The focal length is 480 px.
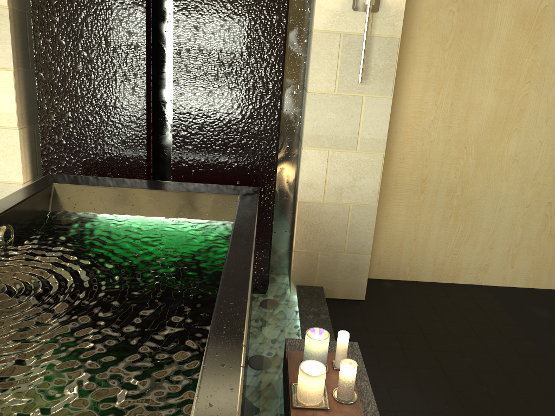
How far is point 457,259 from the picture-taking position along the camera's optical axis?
324cm

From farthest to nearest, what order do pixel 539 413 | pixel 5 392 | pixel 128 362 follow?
1. pixel 539 413
2. pixel 128 362
3. pixel 5 392

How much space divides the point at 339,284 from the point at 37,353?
1.97m

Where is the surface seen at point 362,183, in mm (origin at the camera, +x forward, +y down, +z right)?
(2738, -96, 486)

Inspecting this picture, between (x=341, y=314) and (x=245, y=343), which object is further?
(x=341, y=314)

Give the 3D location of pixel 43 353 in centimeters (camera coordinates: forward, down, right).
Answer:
(123, 39, -60)

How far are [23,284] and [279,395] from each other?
3.69 ft

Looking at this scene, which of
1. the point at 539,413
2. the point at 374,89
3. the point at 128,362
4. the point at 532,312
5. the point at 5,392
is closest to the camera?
the point at 5,392

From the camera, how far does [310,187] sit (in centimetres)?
274

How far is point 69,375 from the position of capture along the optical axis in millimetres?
1152

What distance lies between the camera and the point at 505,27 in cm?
281

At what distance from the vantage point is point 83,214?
2.22 metres

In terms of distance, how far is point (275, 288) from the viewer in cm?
299

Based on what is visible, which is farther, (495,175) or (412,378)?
(495,175)

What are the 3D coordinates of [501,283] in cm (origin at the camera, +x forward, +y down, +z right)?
(329, 56, 153)

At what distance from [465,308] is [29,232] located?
2.44m

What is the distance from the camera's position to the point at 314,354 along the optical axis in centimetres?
183

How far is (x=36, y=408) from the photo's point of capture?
1.04m

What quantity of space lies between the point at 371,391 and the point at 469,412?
21.4 inches

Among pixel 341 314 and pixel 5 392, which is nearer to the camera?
pixel 5 392

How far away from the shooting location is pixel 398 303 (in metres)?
2.96

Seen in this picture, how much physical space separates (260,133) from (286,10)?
0.65m

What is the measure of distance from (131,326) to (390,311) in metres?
1.86
